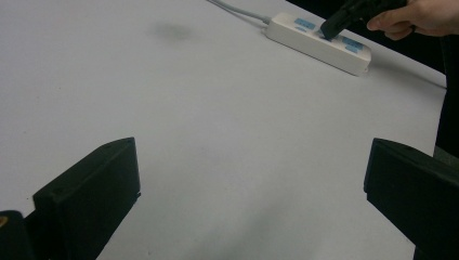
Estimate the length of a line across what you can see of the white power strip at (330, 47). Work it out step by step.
Physical size ≈ 16.4 cm
Opposite edges: (270, 22), (368, 63)
Size in pixels = √((368 − 270)² + (63 − 22)²) = 106 px
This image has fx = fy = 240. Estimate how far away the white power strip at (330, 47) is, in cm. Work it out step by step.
Depth = focal length × physical size / size in pixels = 240 × 16.4 / 106 = 37.1 cm
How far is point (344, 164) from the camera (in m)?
0.220
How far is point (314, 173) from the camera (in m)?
0.203
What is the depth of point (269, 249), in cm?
14.9
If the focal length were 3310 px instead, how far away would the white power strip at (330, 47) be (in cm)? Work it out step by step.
Depth = focal length × physical size / size in pixels = 3310 × 16.4 / 106 = 512.1 cm
